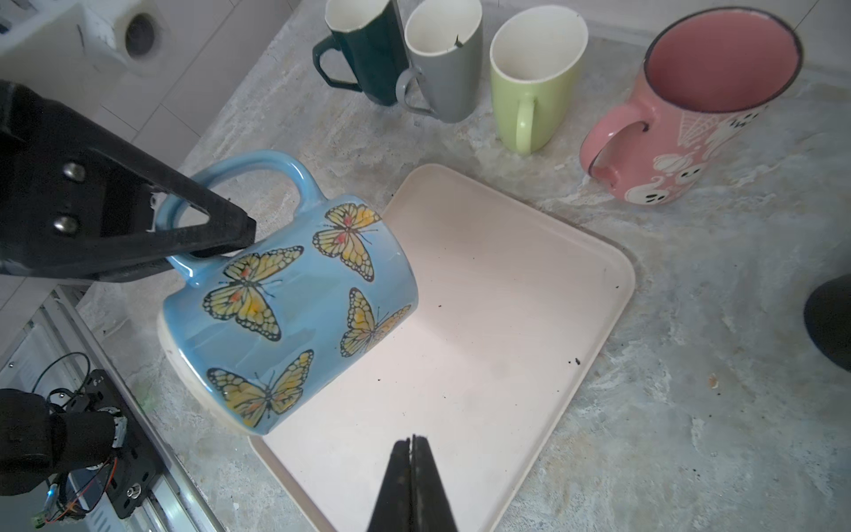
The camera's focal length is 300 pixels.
Q1. If a grasp were aimed at the exact centre of this view, on which side of the gripper would the pink mug be, left or right?
A1. right

Q2. If you ran np.flipud on the photo, which side would the pink mug appear on, right or left?
A2. right

